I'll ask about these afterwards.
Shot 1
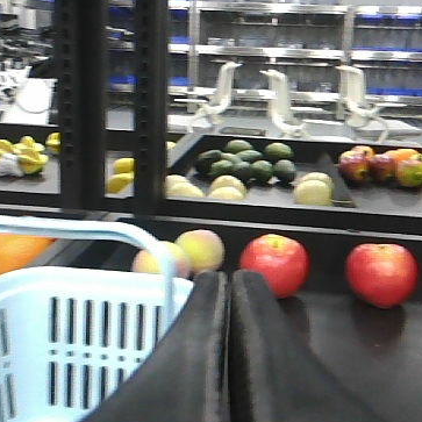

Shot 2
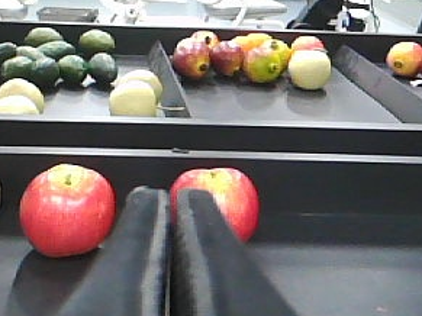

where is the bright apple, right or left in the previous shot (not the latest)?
right
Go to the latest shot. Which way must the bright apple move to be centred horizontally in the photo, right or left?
right
